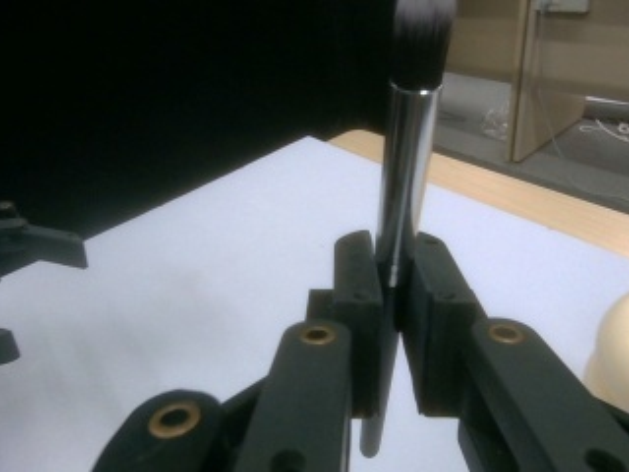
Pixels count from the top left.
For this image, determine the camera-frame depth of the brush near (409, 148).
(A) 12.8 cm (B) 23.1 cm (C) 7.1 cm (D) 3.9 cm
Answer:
(C) 7.1 cm
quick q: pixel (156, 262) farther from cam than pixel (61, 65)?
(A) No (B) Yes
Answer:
(A) No
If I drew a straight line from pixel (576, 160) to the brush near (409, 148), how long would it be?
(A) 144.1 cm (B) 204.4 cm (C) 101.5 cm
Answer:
(B) 204.4 cm
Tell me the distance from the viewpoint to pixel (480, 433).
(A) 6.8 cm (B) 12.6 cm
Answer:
(A) 6.8 cm
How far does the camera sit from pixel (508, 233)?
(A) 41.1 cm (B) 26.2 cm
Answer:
(A) 41.1 cm
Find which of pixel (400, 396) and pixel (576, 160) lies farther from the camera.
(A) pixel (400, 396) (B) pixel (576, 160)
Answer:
(B) pixel (576, 160)
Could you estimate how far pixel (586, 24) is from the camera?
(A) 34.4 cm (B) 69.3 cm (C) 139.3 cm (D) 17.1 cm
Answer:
(C) 139.3 cm
